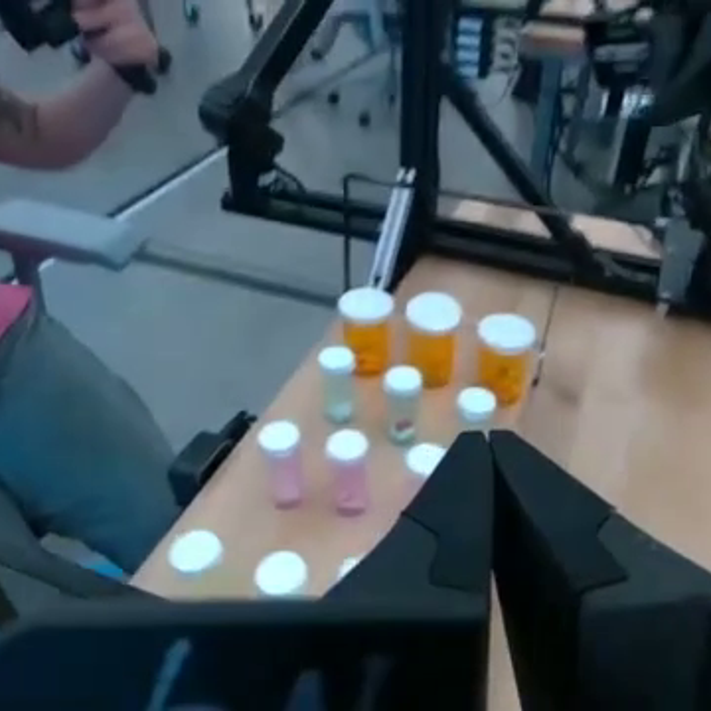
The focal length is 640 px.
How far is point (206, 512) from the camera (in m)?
0.443
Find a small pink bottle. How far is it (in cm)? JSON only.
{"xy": [348, 443], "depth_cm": 41.6}
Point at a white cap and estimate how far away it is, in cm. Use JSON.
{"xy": [283, 569], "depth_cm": 34.2}
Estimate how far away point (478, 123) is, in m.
0.723
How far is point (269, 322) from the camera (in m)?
2.076
